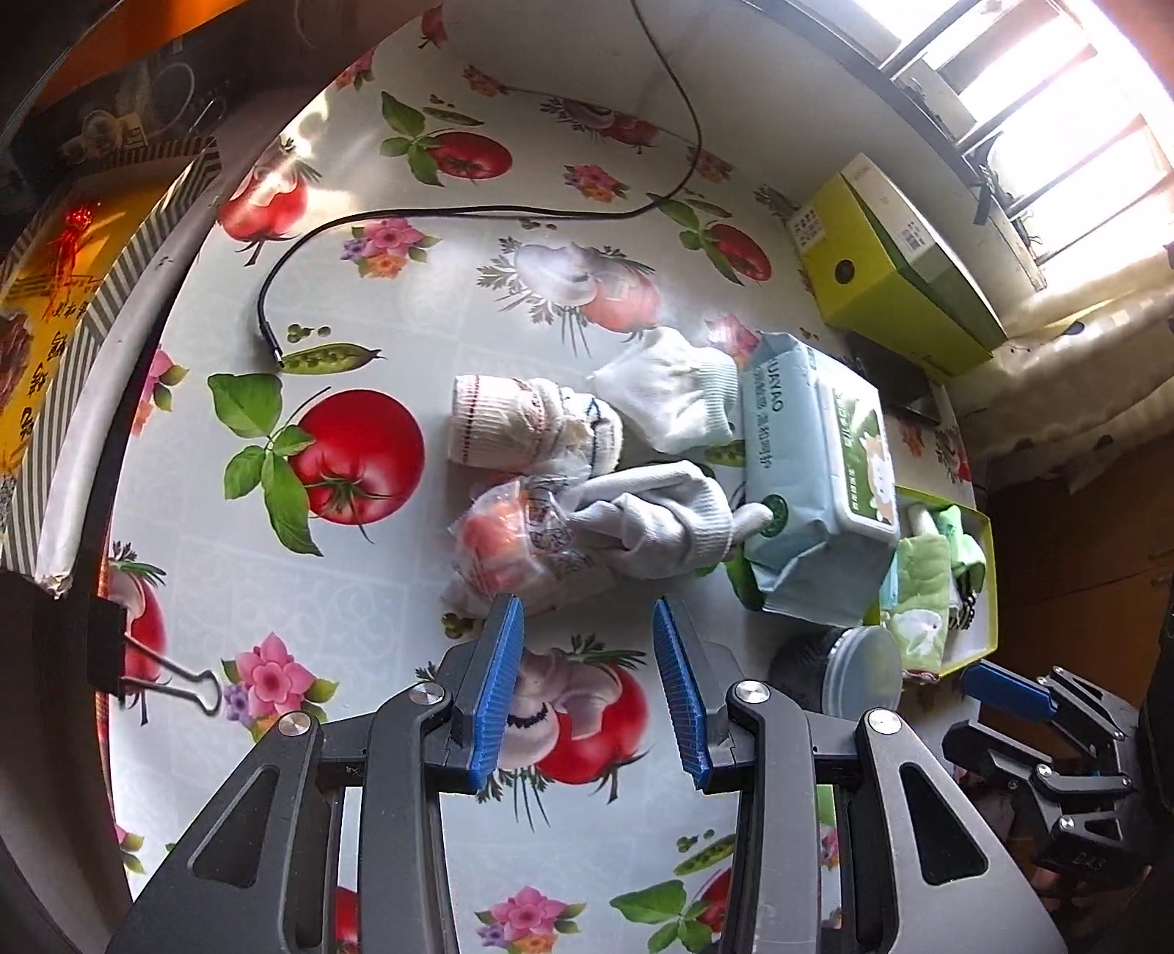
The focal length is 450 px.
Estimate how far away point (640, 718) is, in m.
0.209
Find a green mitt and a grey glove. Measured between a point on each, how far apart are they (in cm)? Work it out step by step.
Green mitt: at (918, 595), depth ~ 26.1 cm
Grey glove: at (654, 522), depth ~ 18.3 cm
Gap across the image ~ 22.8 cm
Depth gap = 26.1 - 18.3 = 7.8 cm
Straight-line distance = sqrt(gap across the image**2 + depth gap**2) = sqrt(22.8**2 + 7.8**2) = 24.1 cm
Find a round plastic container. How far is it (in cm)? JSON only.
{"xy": [844, 672], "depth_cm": 18.9}
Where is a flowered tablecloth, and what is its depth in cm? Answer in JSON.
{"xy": [331, 573], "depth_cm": 17.7}
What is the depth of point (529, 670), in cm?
19.7
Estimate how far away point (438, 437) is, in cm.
21.1
